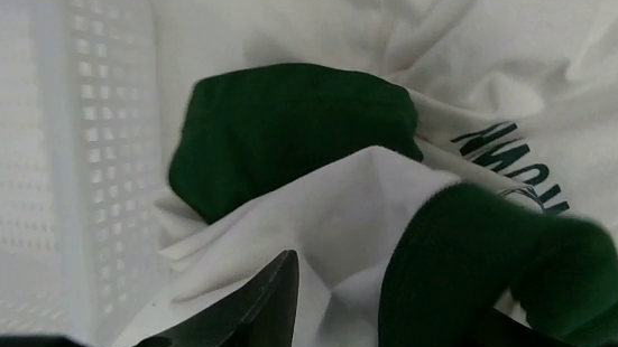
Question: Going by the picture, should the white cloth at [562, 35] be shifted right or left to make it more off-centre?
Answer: right

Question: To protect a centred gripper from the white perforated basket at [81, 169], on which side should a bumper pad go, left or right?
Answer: left

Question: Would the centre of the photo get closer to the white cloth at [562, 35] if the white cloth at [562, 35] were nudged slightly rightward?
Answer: no

